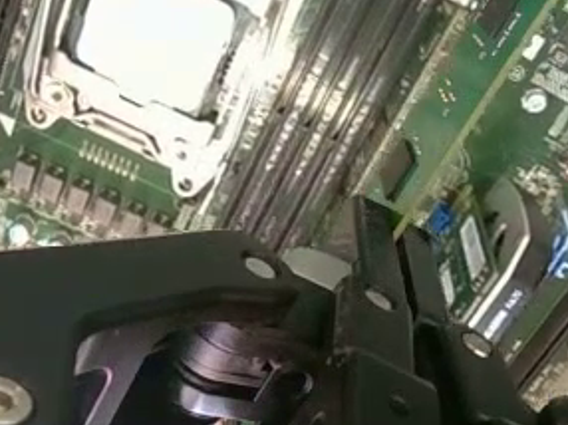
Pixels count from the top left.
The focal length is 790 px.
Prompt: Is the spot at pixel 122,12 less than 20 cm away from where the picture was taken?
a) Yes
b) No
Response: b

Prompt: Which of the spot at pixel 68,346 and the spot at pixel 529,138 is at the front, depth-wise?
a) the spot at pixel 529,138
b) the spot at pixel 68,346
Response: b

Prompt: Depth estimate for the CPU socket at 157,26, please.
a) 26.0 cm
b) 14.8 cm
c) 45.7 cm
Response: a

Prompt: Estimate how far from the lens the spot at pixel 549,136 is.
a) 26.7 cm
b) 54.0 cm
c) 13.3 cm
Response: a

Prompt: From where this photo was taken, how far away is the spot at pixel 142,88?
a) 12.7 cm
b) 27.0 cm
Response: b

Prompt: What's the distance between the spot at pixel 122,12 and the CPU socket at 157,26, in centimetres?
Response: 1.2 cm.

